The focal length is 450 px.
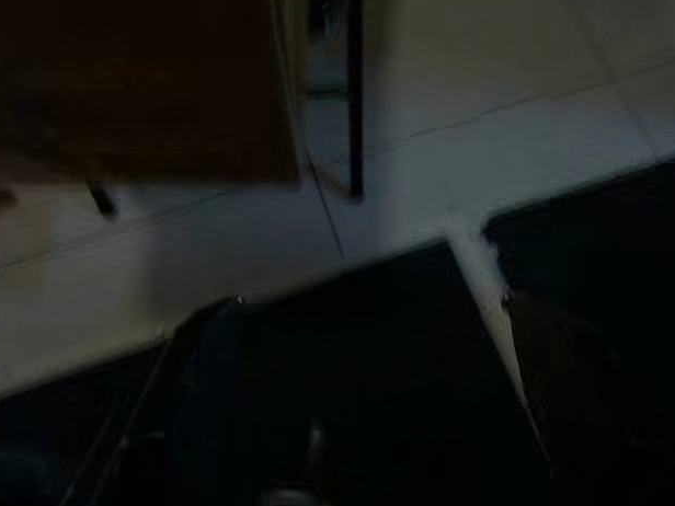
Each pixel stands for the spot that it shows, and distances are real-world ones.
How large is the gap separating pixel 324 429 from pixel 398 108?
57.1 cm

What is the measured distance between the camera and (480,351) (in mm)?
707

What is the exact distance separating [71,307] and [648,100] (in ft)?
3.62

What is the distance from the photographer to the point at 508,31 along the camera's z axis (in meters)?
0.85

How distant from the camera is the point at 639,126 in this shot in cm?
80.8

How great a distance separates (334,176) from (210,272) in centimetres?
27.0

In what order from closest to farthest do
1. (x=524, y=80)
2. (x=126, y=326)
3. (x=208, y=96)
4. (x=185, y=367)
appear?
(x=185, y=367) → (x=208, y=96) → (x=126, y=326) → (x=524, y=80)

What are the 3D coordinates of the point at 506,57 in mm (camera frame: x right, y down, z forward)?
(327, -377, 836)

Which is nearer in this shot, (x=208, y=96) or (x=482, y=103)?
(x=208, y=96)

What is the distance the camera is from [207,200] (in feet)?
2.54

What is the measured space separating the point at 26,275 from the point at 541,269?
0.87m

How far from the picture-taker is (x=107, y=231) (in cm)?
76.2

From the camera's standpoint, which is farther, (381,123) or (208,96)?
(381,123)

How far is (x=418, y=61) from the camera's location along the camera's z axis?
83.4 centimetres

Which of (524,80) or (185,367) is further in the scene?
(524,80)

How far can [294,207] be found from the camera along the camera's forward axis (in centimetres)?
76.8

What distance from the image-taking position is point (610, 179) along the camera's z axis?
2.562 feet

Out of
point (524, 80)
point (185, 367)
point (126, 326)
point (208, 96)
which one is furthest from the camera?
point (524, 80)

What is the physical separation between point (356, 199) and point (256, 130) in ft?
1.78

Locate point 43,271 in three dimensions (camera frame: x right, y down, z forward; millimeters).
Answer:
(-501, 31, 749)

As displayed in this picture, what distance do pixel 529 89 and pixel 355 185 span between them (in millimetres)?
397

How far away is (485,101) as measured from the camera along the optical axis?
814mm

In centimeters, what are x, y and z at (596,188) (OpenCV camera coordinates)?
(46.2, -11.4, 77.4)
